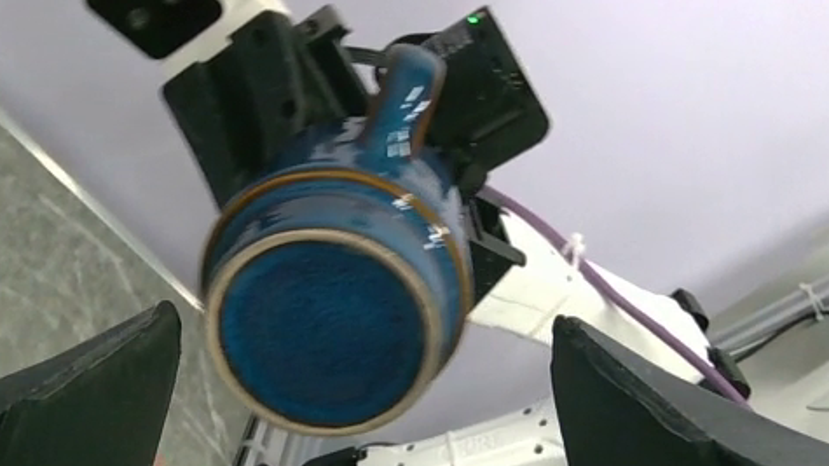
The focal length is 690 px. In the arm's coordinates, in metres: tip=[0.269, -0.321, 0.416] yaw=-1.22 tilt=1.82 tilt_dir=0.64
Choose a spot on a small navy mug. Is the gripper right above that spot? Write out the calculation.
Small navy mug: pixel (341, 285)
Where the gripper would land: (363, 326)
Offset right in the image: about -0.015 m
Offset up in the image: about -0.008 m (measured parallel to the ground, though from here the point appears above the landing spot)
Image right, in the arm's axes = (cos(yaw), sin(yaw)) = (cos(-1.22), sin(-1.22)) = (0.344, -0.939)
Image up, in the arm's axes = (-sin(yaw), cos(yaw)) = (0.939, 0.344)
Move = offset right * image right + offset up * image up = -0.015 * (0.344, -0.939) + (-0.008) * (0.939, 0.344) = (-0.013, 0.011) m
Goal = tip + move = (0.269, -0.321) + (-0.013, 0.011) = (0.256, -0.310) m
Distance to move = sqrt((-0.013)^2 + 0.011^2) = 0.017 m
Lined up (within 0.02 m)? 0.017 < 0.02, so yes
